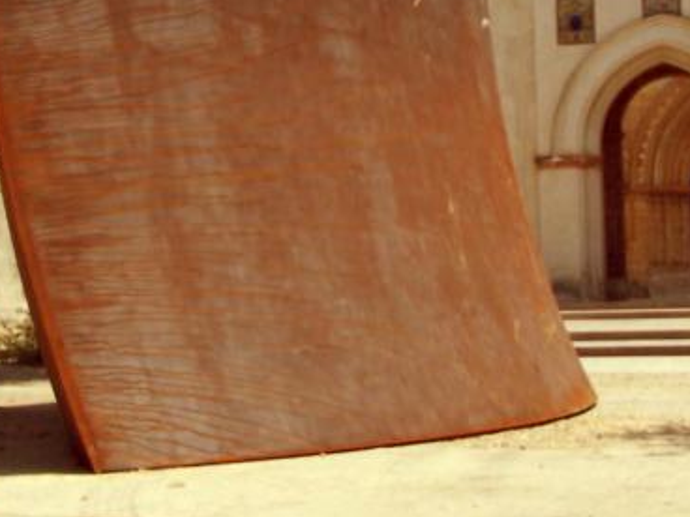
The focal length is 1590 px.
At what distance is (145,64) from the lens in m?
7.65

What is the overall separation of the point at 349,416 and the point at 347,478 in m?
0.83

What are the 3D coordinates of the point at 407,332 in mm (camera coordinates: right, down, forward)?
(330, 388, 8421)

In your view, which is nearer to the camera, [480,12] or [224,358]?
[224,358]

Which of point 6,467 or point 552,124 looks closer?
point 6,467

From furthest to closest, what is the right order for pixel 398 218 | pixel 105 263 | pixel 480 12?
pixel 480 12, pixel 398 218, pixel 105 263

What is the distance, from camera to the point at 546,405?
9825 mm

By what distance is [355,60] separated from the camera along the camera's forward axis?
8663 mm

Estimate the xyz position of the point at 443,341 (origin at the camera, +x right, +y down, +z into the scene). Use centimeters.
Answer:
(53, 45, 871)

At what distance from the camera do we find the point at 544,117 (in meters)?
25.6

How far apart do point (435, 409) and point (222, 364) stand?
4.86ft

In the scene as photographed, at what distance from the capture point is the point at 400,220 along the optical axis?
866 cm

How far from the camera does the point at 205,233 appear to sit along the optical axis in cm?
765

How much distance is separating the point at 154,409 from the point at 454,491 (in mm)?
1453

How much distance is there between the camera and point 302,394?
782cm

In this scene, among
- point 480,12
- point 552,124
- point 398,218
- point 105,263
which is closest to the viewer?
point 105,263

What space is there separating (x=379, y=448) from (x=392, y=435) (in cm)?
13

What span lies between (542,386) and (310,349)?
2.45 metres

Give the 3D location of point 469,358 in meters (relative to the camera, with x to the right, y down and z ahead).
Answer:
(0.69, 0.56, 8.95)

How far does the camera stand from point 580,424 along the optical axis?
32.2 feet

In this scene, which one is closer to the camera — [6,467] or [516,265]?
[6,467]

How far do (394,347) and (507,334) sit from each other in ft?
4.47

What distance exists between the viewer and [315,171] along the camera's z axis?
26.9ft
